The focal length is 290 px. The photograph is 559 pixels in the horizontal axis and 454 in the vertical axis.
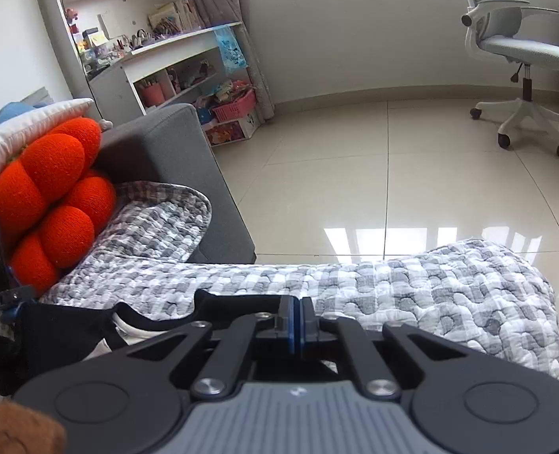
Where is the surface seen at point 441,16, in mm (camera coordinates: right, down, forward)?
(923, -1240, 1185)

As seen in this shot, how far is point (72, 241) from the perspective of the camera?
427mm

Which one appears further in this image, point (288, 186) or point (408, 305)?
point (288, 186)

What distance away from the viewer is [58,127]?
450 mm

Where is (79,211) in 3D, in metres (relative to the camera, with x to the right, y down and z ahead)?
(-0.375, -0.030, 0.456)

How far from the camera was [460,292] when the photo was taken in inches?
8.12

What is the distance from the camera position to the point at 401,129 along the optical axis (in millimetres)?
1317

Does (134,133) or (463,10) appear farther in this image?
(463,10)

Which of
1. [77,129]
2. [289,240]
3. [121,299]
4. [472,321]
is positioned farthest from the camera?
[289,240]

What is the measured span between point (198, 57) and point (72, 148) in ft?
4.90

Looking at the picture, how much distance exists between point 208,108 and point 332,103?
0.80 meters

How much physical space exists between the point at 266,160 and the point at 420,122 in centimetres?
83.0

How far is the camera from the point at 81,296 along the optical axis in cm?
36.9

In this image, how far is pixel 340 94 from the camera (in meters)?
1.73

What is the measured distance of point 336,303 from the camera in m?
0.24

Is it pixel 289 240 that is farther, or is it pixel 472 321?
pixel 289 240

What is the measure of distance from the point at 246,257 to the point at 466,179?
0.81m

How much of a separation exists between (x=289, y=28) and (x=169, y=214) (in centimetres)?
158.3

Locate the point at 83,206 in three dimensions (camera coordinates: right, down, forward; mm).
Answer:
(-376, -40, 472)

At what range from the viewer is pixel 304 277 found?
28.7 centimetres

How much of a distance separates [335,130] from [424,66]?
29.32 inches

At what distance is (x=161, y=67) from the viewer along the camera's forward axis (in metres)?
1.05

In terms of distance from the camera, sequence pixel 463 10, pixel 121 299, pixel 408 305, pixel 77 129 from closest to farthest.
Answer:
pixel 408 305, pixel 121 299, pixel 77 129, pixel 463 10
